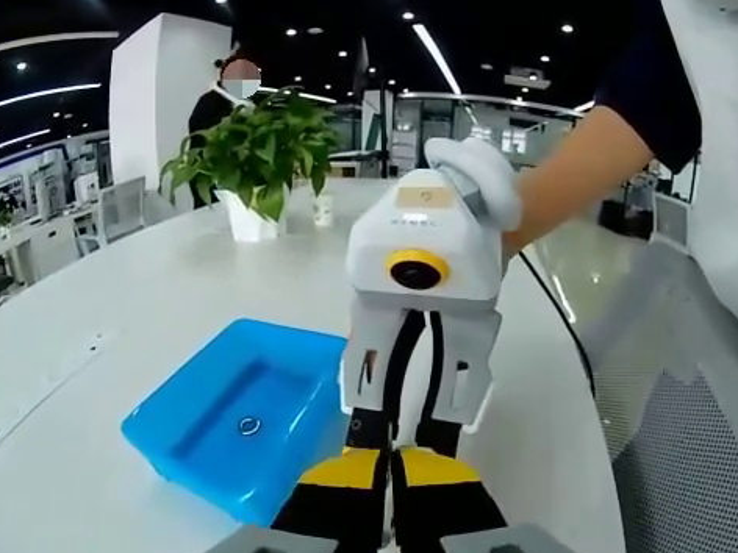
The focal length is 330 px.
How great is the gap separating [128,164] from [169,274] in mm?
3157

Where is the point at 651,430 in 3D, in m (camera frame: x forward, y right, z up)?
(0.190, 0.252, -0.133)

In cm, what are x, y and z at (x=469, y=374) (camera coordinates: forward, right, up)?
(16.0, 5.2, -5.0)

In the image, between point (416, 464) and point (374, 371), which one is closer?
point (416, 464)

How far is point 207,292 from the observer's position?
48.8cm

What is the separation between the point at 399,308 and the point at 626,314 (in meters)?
0.298

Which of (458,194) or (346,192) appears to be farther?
(346,192)

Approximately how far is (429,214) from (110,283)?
2.282ft

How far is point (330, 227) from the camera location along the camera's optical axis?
82.9 cm

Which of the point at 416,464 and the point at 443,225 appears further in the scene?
the point at 443,225

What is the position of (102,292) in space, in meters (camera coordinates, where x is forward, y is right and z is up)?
(0.493, -0.525, -0.019)

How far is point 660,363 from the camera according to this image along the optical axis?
0.731 feet

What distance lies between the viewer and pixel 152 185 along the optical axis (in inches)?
102.80

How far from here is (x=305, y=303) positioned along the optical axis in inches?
17.72

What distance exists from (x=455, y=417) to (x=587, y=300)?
2570mm

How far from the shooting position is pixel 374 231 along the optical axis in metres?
0.138

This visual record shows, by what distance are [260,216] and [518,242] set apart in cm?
60.2

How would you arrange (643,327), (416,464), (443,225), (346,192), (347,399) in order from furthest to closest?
1. (346,192)
2. (643,327)
3. (347,399)
4. (443,225)
5. (416,464)

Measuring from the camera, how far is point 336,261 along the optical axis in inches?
23.51

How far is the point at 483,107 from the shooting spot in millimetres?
5055

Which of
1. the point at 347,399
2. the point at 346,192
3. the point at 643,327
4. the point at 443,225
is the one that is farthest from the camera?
the point at 346,192

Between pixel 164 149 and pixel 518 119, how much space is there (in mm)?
5386

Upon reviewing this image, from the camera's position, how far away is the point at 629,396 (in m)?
0.240
